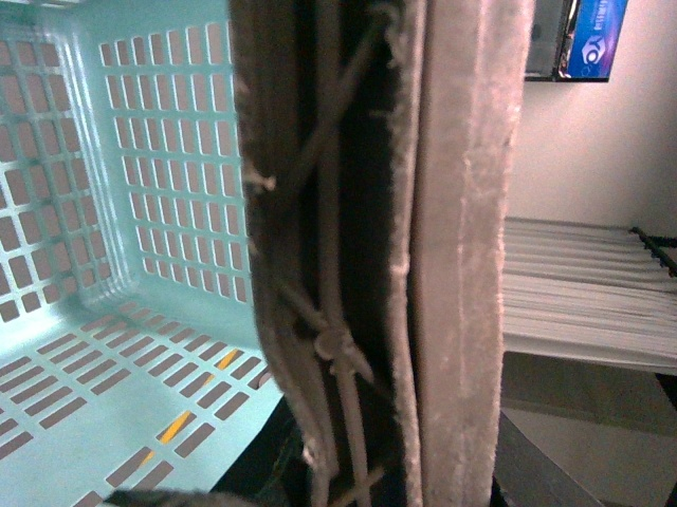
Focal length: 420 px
Question: What is the direct line distance between the spot at (130, 98) and the spot at (97, 214) in m? Return JSON.
Answer: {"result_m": 0.093}

Question: Compute the norm of the vector from the spot at (120, 266) to the spot at (42, 340). In m, please. Return JSON.
Answer: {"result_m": 0.077}

Question: Please report the distance between the lens and the spot at (130, 98). In m, please. Return JSON.
Answer: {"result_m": 0.296}

Question: Please report the distance between the lens and the spot at (97, 214). In m, please. Return JSON.
Answer: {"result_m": 0.324}

Question: How far back from the lens is the spot at (41, 25) in m? Return JSON.
Answer: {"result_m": 0.267}

Question: Checking: how far is the spot at (167, 241) from my camera right now in m? Return JSON.
Answer: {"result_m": 0.336}

Question: What's the distance to the spot at (120, 266) from the camera position in m? Return JSON.
Answer: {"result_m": 0.348}

